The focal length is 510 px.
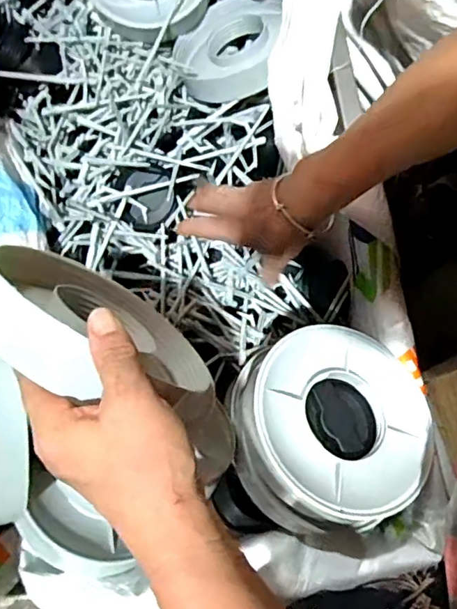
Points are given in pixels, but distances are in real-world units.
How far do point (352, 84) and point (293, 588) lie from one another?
0.488m

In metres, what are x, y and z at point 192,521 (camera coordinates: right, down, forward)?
(-0.016, 0.097, 0.228)

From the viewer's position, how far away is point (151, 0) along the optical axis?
622mm

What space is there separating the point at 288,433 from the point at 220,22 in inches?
20.34

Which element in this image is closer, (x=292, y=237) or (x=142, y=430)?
(x=142, y=430)

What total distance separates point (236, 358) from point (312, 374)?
135mm

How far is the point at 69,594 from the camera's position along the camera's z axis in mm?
416

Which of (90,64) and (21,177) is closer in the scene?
(21,177)

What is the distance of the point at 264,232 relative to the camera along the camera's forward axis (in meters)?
0.447

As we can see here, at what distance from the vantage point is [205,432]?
428 millimetres

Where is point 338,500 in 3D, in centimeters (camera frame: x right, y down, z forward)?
(8.1, 14.5, 37.7)

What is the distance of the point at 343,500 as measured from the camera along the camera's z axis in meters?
0.378

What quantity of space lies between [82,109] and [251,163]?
0.215 m

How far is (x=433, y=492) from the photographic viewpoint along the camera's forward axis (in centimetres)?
45.7

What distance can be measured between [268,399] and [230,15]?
49.7 cm

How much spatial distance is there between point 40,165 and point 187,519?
0.482 m

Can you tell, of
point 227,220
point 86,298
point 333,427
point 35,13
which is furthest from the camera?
point 35,13

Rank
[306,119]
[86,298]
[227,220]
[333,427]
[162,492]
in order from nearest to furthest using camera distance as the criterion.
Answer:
1. [162,492]
2. [86,298]
3. [333,427]
4. [227,220]
5. [306,119]

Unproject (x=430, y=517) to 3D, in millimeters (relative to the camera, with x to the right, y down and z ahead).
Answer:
(178, 188, 450)

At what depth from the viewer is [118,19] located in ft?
2.024

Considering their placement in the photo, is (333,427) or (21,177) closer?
(333,427)

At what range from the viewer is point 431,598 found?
0.345 m

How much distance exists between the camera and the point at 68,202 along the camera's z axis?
0.610 meters
